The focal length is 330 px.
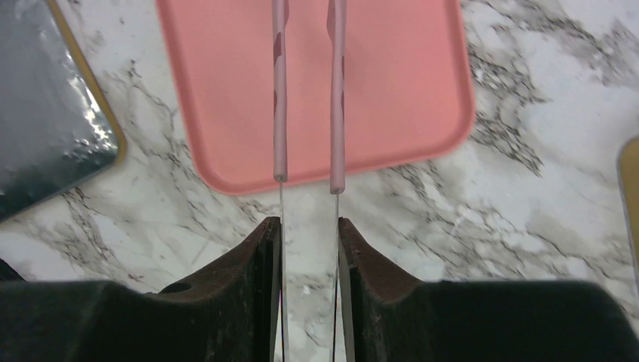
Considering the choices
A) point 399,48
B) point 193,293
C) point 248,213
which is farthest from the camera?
point 248,213

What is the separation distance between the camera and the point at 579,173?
254 mm

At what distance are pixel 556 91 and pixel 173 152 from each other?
30.8cm

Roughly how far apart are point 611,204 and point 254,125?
290 millimetres

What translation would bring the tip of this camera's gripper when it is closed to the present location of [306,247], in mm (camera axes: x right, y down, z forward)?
(-8, 36, 127)

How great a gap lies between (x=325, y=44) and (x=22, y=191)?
28.9cm

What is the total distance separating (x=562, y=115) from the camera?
9.83 inches

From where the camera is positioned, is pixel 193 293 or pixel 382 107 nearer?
pixel 193 293

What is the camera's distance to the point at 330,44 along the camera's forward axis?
0.252 m

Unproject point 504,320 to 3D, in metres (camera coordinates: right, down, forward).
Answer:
(0.018, 0.013, 0.031)

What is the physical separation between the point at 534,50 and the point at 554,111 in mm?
49

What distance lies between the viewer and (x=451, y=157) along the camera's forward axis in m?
0.259

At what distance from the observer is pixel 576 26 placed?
0.242m

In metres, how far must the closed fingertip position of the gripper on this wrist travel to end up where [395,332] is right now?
0.105

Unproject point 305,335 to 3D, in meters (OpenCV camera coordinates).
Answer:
(-0.014, 0.134, 0.285)

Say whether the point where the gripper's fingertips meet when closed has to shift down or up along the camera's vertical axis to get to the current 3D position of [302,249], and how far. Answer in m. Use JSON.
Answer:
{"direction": "down", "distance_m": 0.037}

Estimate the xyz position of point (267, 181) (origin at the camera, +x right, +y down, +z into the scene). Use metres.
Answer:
(-0.044, -0.001, 0.269)

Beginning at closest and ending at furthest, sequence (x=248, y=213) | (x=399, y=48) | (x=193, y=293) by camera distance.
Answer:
1. (x=193, y=293)
2. (x=399, y=48)
3. (x=248, y=213)

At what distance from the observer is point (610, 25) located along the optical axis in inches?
9.45

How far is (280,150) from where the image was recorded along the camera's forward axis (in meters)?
0.136

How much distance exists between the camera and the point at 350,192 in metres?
0.268

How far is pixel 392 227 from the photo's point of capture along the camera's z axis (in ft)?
0.883

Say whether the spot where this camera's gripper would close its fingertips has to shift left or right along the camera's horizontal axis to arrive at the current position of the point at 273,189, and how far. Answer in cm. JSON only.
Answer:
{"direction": "left", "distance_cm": 3.5}

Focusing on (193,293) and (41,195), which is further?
(41,195)

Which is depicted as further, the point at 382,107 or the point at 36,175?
the point at 36,175

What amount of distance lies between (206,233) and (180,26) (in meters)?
0.170

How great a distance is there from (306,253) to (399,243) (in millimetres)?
78
